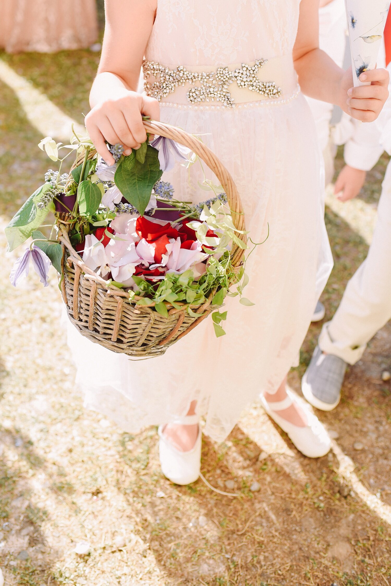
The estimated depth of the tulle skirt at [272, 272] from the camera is 1.07 metres.
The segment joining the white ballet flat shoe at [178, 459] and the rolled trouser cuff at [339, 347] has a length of 0.41 metres.
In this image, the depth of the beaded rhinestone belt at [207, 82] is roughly 0.95 metres.
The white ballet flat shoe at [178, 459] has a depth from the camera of 1.27 metres.
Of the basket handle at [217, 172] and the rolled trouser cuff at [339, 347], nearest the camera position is the basket handle.
